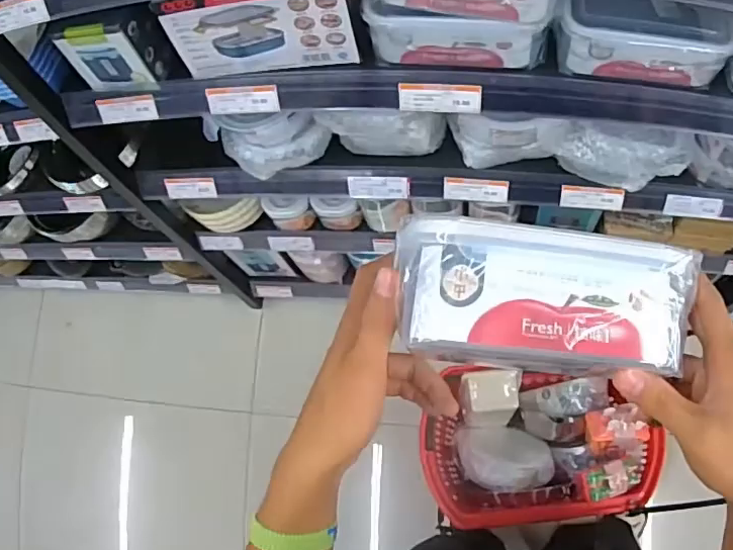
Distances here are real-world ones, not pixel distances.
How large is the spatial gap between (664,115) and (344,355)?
1.693ft

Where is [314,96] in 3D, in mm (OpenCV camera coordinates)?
(-73, -226, 776)

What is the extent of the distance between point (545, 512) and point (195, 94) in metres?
0.99

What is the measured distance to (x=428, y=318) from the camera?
0.34m

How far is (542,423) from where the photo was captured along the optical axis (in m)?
1.21

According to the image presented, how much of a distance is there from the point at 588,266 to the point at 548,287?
0.03m

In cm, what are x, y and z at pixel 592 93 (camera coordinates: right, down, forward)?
(24.8, -21.3, 65.6)

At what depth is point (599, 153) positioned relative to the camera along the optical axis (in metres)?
0.79

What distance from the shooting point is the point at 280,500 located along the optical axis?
37.1cm

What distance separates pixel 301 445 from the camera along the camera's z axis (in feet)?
1.23

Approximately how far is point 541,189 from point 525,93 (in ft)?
0.84

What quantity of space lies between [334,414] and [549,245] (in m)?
0.16

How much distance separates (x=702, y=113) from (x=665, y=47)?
9.7cm

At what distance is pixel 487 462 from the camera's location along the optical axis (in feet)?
3.71

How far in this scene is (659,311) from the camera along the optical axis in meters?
0.32

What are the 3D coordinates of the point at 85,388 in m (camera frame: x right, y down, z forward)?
(-0.888, 0.322, 1.762)

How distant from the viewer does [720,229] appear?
99.6 cm

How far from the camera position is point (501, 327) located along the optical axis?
0.33 m
